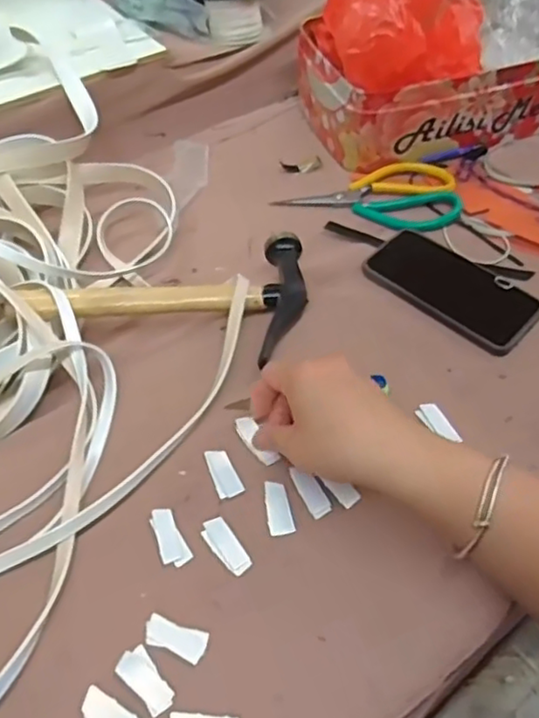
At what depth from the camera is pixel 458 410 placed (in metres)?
0.493

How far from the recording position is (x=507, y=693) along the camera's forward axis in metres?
0.987

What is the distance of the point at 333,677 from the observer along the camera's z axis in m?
0.382

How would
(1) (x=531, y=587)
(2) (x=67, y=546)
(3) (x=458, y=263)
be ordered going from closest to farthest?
(1) (x=531, y=587) → (2) (x=67, y=546) → (3) (x=458, y=263)

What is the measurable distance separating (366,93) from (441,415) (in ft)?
1.133

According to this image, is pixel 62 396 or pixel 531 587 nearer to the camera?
pixel 531 587

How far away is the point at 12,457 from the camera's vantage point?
47.4 centimetres

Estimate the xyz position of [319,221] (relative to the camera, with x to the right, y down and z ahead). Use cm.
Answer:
(5.0, -13.8, 64.0)

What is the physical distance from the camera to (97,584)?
0.408m

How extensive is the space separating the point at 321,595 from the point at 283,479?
0.079 meters

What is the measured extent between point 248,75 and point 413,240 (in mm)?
312

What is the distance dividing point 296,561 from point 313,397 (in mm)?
107

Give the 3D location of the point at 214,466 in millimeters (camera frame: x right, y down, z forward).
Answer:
(-38, 74, 459)

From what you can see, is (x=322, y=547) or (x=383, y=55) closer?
(x=322, y=547)

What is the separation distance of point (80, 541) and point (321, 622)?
0.159 meters

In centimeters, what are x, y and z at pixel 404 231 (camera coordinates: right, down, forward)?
(13.2, -12.6, 62.6)

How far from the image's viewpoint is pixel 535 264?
0.607m

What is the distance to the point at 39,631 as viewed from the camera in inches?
15.52

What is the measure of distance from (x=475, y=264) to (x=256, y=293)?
0.218 m

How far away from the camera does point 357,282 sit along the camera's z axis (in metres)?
0.583

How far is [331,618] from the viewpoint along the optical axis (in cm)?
40.2

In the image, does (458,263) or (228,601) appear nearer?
(228,601)

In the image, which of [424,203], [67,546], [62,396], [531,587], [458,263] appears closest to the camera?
[531,587]
